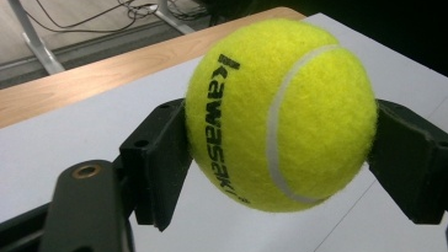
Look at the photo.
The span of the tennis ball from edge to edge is 5.4 cm.
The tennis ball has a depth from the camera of 6.4 cm.
